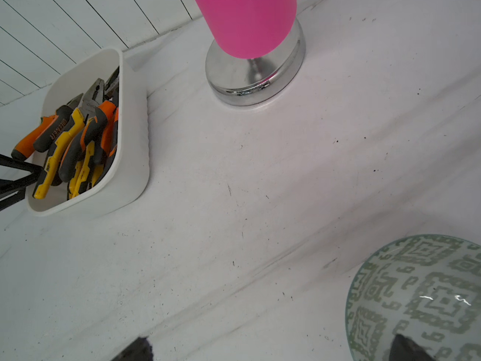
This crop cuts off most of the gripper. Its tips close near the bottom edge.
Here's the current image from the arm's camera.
Prompt: Compute the lateral displacement of the green patterned disc seen at x=454, y=326 from the center of the fingertips. Measure in inches.
Response: right 5.3

Prompt: how far in front of the tool tip is the green patterned disc seen at x=454, y=326, along the approach
Measure in inches.
Response: 2.7

